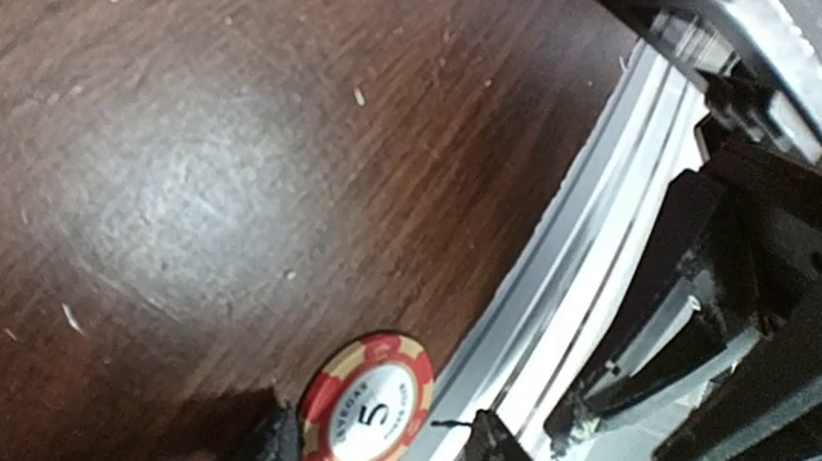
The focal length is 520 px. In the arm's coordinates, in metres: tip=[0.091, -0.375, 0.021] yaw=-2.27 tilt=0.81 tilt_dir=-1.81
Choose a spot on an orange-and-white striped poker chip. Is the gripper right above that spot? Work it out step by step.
Orange-and-white striped poker chip: pixel (365, 405)
Spot straight below the gripper: (341, 409)
Offset right in the picture ~ 0.007 m
Offset up in the picture ~ -0.002 m
Picture right, in the arm's axes = (cos(yaw), sin(yaw)) = (cos(-2.27), sin(-2.27)) = (-0.644, -0.765)
Picture up, in the arm's axes = (-sin(yaw), cos(yaw)) = (0.765, -0.644)
Move = offset right * picture right + offset up * picture up = 0.007 * (-0.644, -0.765) + (-0.002) * (0.765, -0.644) = (-0.006, -0.004) m
Goal = tip + move = (0.091, -0.375) + (-0.006, -0.004) = (0.085, -0.379) m
Length of the move = sqrt((-0.006)**2 + (-0.004)**2) = 0.007 m
Lined up (within 0.02 m)? 0.007 < 0.02, so yes
